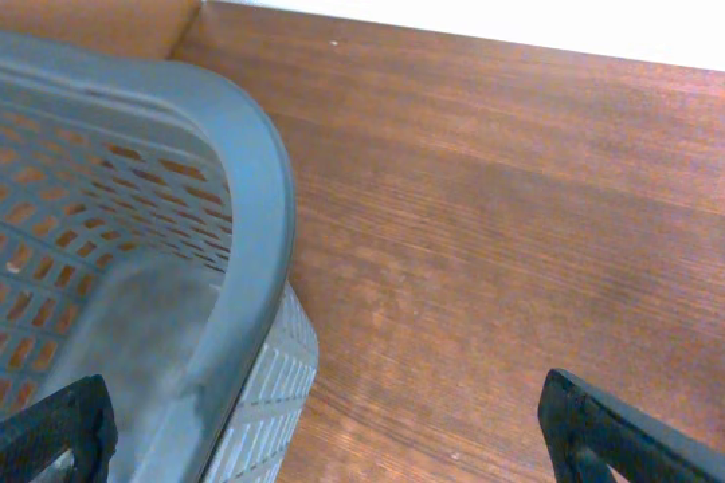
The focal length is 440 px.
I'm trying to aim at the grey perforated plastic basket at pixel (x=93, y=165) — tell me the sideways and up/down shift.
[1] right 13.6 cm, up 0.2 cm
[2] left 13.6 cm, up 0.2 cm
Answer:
[2] left 13.6 cm, up 0.2 cm
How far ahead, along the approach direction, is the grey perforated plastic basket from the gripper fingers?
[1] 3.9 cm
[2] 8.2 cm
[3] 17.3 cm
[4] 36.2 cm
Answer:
[3] 17.3 cm
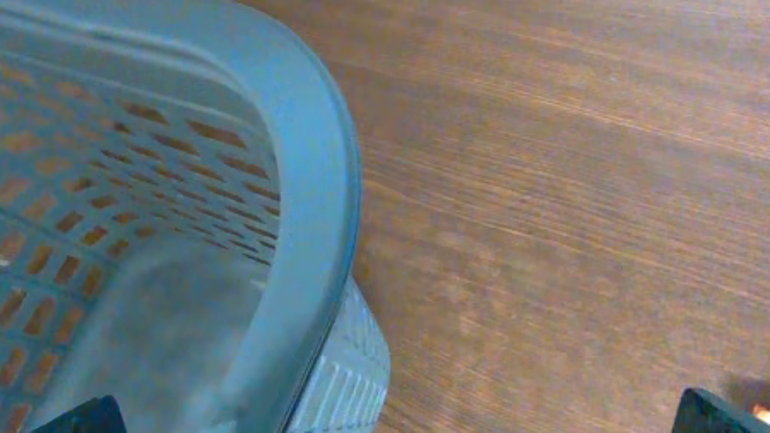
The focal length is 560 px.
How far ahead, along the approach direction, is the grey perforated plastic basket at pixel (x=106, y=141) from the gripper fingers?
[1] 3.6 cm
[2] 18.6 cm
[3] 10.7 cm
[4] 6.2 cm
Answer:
[2] 18.6 cm
